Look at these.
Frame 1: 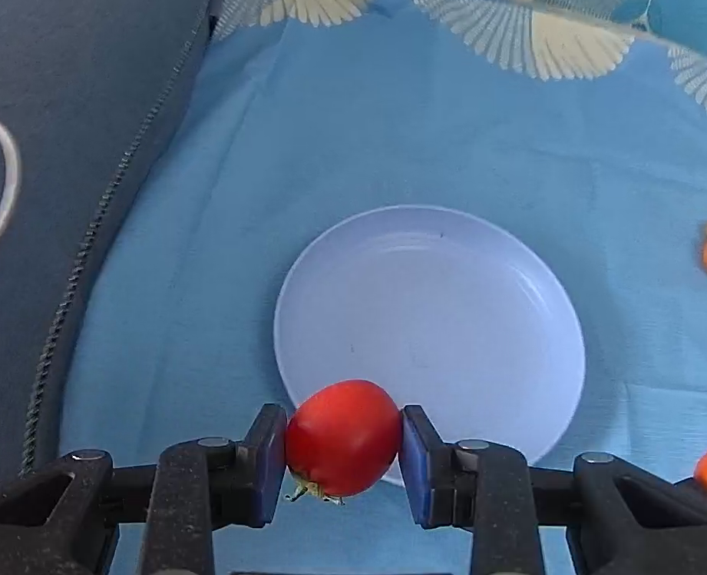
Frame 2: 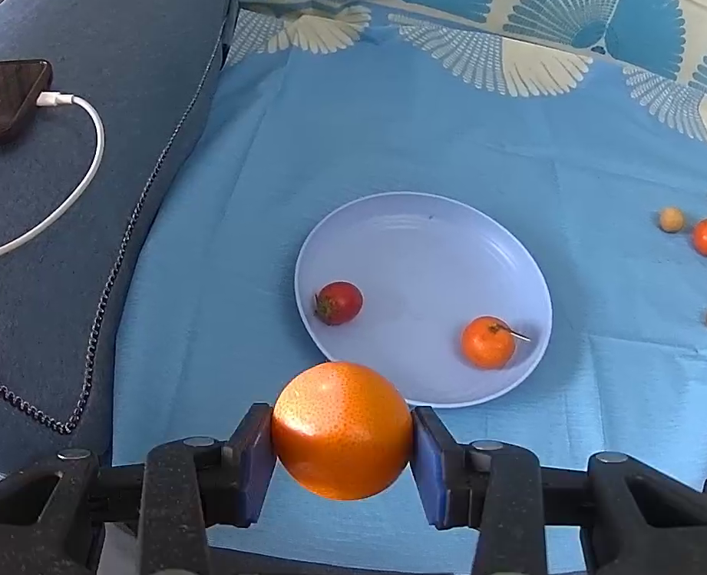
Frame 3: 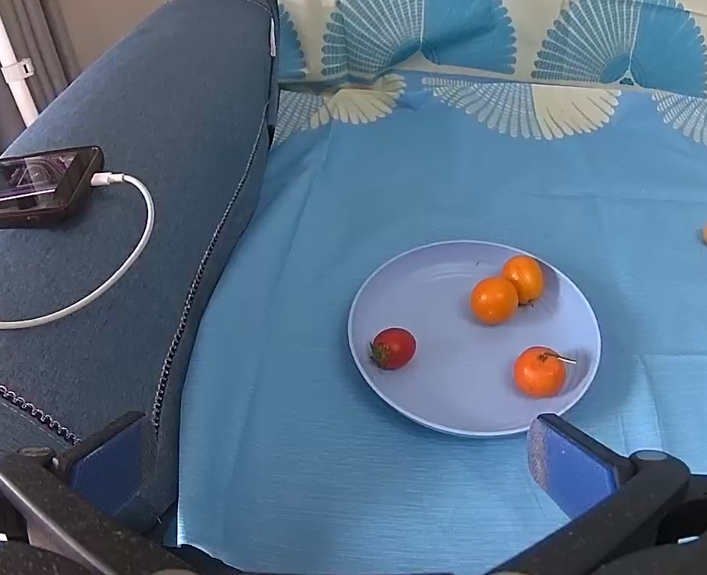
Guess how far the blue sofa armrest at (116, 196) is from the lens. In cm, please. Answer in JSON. {"estimate_cm": 35.5}
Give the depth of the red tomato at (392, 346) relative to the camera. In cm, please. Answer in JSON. {"estimate_cm": 40.3}
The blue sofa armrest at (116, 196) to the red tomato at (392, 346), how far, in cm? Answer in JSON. {"estimate_cm": 21.7}
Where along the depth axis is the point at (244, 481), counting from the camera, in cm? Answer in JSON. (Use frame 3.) {"estimate_cm": 34.7}
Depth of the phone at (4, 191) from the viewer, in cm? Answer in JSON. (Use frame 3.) {"estimate_cm": 33.2}
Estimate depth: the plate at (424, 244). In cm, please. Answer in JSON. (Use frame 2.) {"estimate_cm": 45.1}
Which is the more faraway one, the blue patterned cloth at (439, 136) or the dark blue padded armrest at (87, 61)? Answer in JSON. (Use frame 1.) {"estimate": "blue patterned cloth"}
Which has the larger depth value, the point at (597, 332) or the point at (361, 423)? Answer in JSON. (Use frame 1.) {"estimate": "point at (597, 332)"}
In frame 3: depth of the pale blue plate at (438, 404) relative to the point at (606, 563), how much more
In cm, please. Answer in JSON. {"estimate_cm": 32.6}
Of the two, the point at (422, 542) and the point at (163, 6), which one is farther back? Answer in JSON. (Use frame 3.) {"estimate": "point at (163, 6)"}
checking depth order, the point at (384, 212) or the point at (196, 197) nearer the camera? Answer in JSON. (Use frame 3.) {"estimate": "point at (196, 197)"}
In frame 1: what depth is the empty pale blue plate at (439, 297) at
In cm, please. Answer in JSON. {"estimate_cm": 36.5}
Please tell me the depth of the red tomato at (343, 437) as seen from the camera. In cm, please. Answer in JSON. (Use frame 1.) {"estimate_cm": 12.6}
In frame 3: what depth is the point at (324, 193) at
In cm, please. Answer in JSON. {"estimate_cm": 56.6}
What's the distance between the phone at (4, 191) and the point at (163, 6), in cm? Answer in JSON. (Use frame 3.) {"estimate_cm": 43.6}
